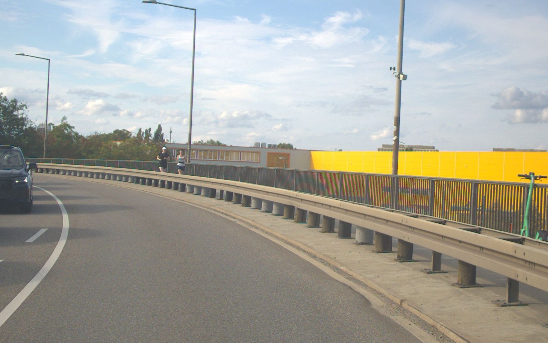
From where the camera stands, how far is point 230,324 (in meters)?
9.08

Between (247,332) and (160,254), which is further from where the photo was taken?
(160,254)

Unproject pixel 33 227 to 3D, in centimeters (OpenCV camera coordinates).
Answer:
(-478, 111, 2038)

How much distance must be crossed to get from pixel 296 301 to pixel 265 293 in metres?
0.59

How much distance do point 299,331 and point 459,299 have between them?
2.10m

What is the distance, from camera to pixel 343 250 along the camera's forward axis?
1546 centimetres

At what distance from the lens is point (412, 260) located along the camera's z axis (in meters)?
13.3

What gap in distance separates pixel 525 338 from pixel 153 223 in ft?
47.8

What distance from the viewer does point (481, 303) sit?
9.66 m

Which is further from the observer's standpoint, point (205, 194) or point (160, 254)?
point (205, 194)

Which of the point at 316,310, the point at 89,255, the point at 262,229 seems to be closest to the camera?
the point at 316,310

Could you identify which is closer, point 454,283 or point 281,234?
point 454,283

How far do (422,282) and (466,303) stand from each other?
1.60 metres

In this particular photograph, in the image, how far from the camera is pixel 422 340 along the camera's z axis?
8380mm

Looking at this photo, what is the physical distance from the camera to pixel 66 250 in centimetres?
1593

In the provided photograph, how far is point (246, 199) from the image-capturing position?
2908cm

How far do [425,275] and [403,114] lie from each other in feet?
43.3

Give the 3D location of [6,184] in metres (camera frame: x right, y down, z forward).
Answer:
(-6.64, 0.32, 25.48)

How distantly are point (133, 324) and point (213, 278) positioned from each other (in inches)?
135

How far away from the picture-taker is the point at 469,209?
19.6 m

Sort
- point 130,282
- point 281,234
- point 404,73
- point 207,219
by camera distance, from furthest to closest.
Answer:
point 404,73
point 207,219
point 281,234
point 130,282

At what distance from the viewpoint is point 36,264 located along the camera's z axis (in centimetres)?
1387

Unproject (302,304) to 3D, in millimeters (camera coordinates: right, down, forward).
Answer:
(294, 1350, 10524)
